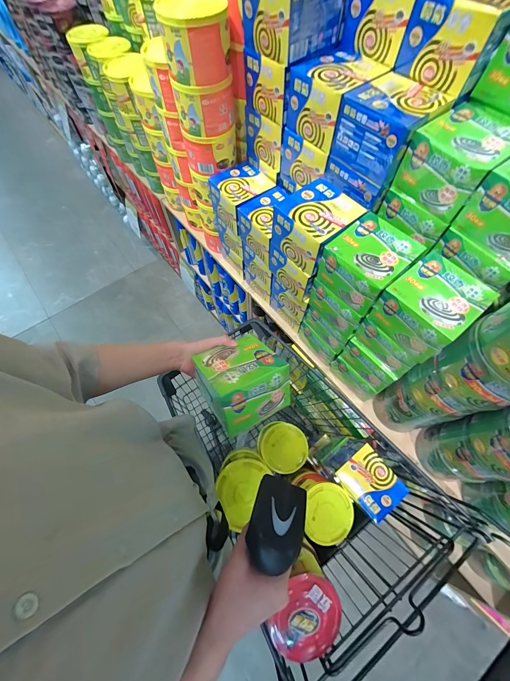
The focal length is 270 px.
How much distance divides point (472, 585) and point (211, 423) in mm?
1008

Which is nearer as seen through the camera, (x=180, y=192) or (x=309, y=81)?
(x=309, y=81)

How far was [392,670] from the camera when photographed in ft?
3.854

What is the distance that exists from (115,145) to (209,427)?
4.432ft

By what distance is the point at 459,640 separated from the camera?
1085 mm

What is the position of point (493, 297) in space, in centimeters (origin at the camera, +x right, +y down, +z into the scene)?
(39.7, -7.2, 45.6)

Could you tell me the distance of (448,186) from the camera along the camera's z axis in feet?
1.500

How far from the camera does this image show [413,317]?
462mm

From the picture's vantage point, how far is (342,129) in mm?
507

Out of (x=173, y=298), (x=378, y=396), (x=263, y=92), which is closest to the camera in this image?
(x=263, y=92)

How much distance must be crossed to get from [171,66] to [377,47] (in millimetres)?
403

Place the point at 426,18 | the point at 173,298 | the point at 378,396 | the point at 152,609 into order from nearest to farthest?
the point at 152,609 → the point at 426,18 → the point at 378,396 → the point at 173,298

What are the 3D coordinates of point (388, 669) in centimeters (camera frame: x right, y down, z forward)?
(57.8, 141.9, 118.5)

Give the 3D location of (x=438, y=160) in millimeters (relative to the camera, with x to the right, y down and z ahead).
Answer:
(294, -288, 440)

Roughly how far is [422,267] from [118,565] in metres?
0.577

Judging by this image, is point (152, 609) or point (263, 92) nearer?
point (152, 609)

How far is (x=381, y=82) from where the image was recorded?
0.501 metres

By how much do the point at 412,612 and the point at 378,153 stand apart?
81.3 centimetres

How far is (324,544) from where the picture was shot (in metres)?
0.690

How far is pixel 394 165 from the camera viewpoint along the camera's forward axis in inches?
19.33

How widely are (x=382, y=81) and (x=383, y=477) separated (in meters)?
0.801

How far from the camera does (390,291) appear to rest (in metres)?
0.470

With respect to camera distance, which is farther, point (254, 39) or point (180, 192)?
point (180, 192)
